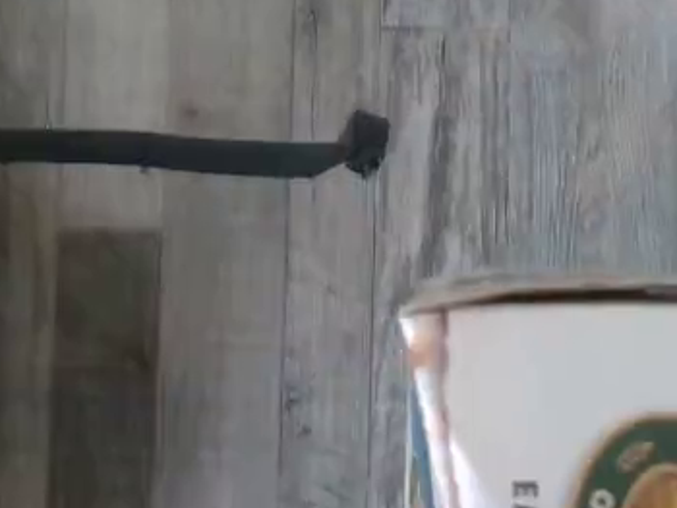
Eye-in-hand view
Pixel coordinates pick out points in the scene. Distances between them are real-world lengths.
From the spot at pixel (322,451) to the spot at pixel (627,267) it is 187 millimetres.
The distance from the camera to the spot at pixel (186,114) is 632 millimetres.
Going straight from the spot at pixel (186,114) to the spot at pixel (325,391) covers 165 millimetres.
